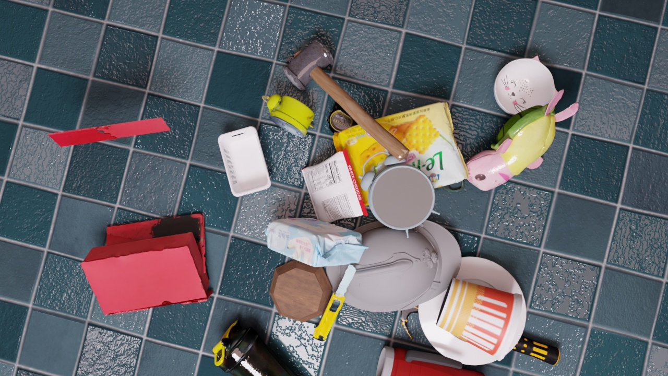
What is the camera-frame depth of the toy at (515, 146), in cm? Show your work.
Opposite edges: (563, 90), (471, 183)
Real span across the line of sight ≈ 24.9 cm
Apparent span = sqrt((563 - 471)^2 + (183 - 90)^2) = 131 px
Focal length ≈ 480 px
Depth = focal length * real span / apparent span = 480 * 24.9 / 131 = 91.2 cm
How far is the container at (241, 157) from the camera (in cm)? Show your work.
Opposite edges: (235, 130), (253, 193)
Real span across the line of sight ≈ 13.3 cm
Apparent span = sqrt((253 - 235)^2 + (193 - 130)^2) = 66 px
Depth = focal length * real span / apparent span = 480 * 13.3 / 66 = 96.7 cm
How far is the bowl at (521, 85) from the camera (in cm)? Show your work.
Opposite edges: (493, 94), (552, 75)
Real span across the line of sight ≈ 12.3 cm
Apparent span = sqrt((552 - 493)^2 + (94 - 75)^2) = 62 px
Depth = focal length * real span / apparent span = 480 * 12.3 / 62 = 95.2 cm
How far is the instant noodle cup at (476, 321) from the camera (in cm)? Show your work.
Opposite edges: (444, 297), (515, 321)
Real span across the line of sight ≈ 13.7 cm
Apparent span = sqrt((515 - 444)^2 + (321 - 297)^2) = 75 px
Depth = focal length * real span / apparent span = 480 * 13.7 / 75 = 87.7 cm
